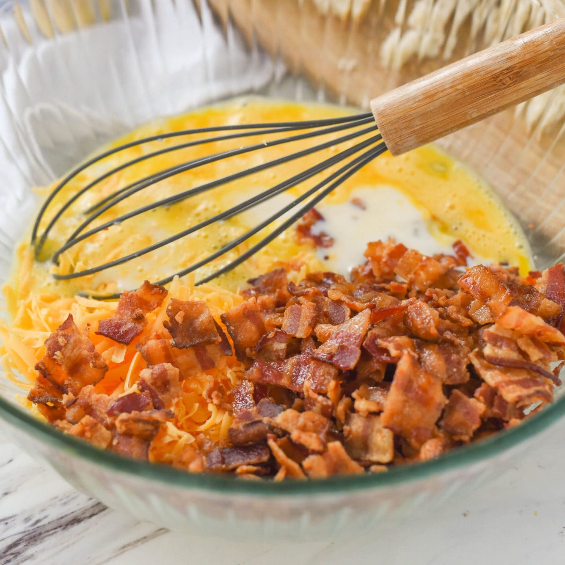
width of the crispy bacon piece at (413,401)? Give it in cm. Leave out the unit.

1.6

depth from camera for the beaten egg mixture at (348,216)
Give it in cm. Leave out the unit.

40.8

